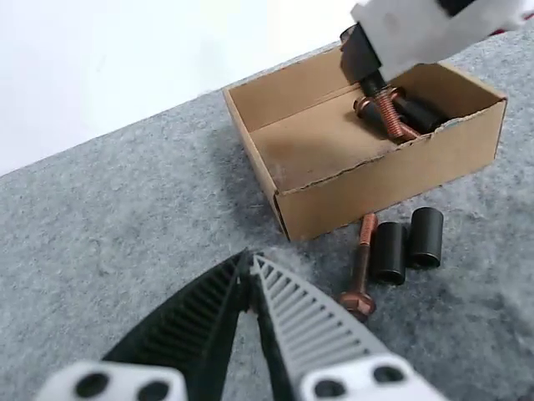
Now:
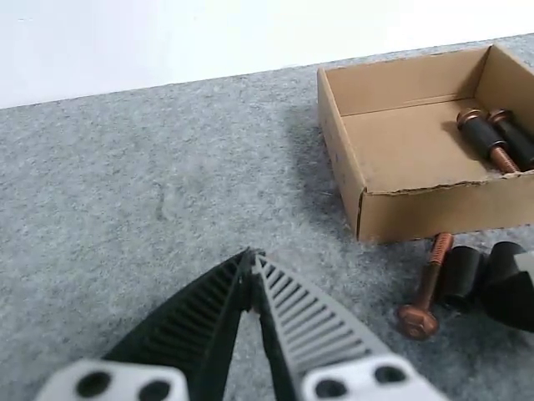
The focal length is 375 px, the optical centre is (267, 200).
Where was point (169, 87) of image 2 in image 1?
[93, 141]
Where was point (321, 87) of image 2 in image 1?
[228, 107]
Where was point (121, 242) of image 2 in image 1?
[66, 309]
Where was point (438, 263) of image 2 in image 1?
[367, 244]
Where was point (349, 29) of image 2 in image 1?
[249, 46]
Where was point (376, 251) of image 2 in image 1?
[310, 248]
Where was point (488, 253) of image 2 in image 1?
[409, 223]
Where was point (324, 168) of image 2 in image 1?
[251, 182]
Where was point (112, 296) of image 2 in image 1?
[65, 366]
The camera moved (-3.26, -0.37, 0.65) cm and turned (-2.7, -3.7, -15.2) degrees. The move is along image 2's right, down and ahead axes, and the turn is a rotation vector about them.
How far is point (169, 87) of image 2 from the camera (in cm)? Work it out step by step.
Same point in image 1: (93, 141)
Lens distortion: small
With the camera's turn undone = (93, 141) rotated by (2.7, 3.7, 15.2) degrees = (143, 85)
Disparity in x = 143 − 169 = -26 px
Pixels from centre = 143 − 267 = -124 px
Depth = (focal length × move right − pixels from centre × move ahead) ÷ disparity = (375 × (-3.26) − (-124) × 0.65) ÷ (-26) = (-1222.5 − (-80.6)) ÷ (-26) = -1141.9 ÷ (-26) = 43.9 cm
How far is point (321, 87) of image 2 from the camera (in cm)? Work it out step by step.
Same point in image 1: (228, 107)
Lens distortion: small
With the camera's turn undone = (228, 107) rotated by (2.7, 3.7, 15.2) degrees = (280, 85)
Disparity in x = 280 − 321 = -41 px
Pixels from centre = 280 − 267 = 13 px
Depth = (focal length × move right − pixels from centre × move ahead) ÷ disparity = (375 × (-3.26) − 13 × 0.65) ÷ (-41) = (-1222.5 − 8.45) ÷ (-41) = -1230.95 ÷ (-41) = 30.0 cm
